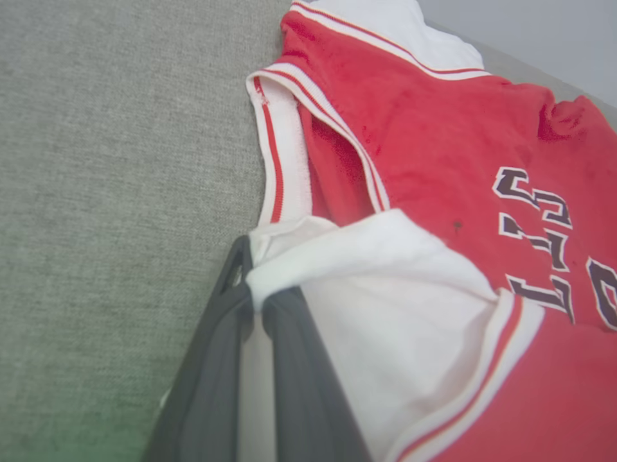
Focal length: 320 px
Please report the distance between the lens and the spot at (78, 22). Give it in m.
0.139m
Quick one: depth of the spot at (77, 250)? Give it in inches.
4.0in
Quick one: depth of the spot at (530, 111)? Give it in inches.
8.8in
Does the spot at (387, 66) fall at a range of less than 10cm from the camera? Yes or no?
No
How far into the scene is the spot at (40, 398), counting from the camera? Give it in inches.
3.3in
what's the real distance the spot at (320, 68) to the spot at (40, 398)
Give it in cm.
18.7cm
